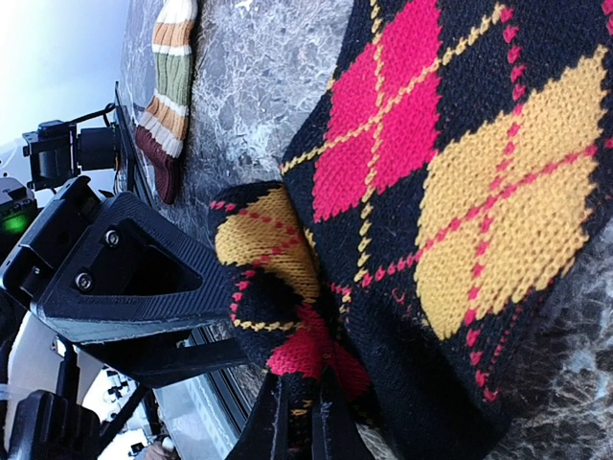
Find the depth of the spot at 298,149. Answer in mm. Leave out the unit. -> 89
Where along the depth axis is the spot at 374,237, counting from the camera, in mm? Leave out the unit. -> 71
Now find how far the spot at 298,149 is from the spot at 204,26. Answer in mm. Leave out the unit. -> 124
